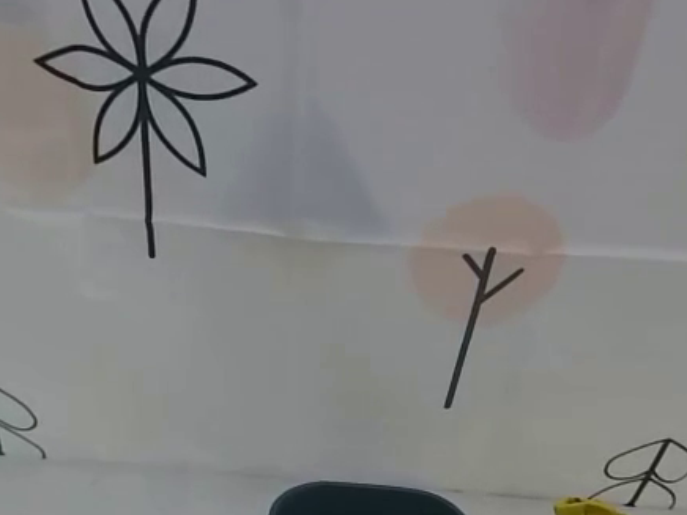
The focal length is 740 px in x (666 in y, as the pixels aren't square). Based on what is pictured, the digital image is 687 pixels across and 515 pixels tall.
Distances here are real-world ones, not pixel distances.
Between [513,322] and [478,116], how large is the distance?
18.5 centimetres

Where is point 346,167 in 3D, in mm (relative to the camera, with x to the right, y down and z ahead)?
(2, -68, 542)

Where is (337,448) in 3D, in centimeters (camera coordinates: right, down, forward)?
(-0.5, 19.8, 67.3)

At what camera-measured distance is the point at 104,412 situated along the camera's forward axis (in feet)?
2.176

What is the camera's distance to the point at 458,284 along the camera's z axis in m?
0.580

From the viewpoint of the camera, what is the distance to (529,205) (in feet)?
1.825

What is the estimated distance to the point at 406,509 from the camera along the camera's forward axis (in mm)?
610

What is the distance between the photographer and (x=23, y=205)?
1.878 feet

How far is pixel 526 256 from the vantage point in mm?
570

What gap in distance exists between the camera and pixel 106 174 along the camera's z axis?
1.819ft

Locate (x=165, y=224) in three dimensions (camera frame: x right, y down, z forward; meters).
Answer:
(-0.134, -0.026, 0.570)

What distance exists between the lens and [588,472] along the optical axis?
67.3 cm

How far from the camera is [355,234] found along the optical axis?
1.856ft
